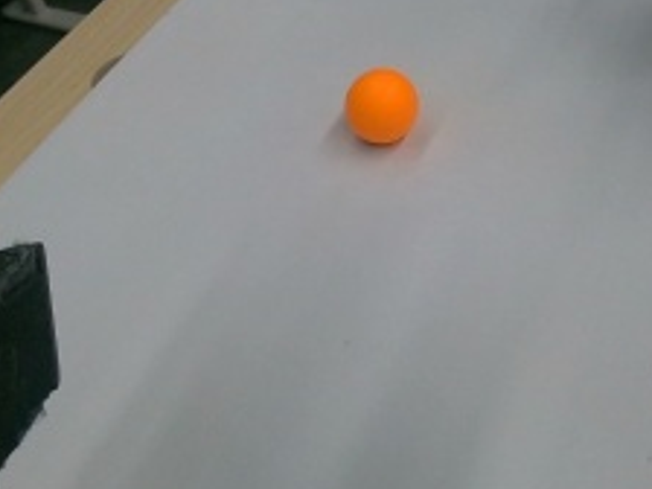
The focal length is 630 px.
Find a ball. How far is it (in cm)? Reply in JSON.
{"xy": [382, 106], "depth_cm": 33.3}
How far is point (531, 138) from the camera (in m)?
0.346
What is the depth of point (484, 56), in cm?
39.3
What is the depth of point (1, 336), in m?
0.075
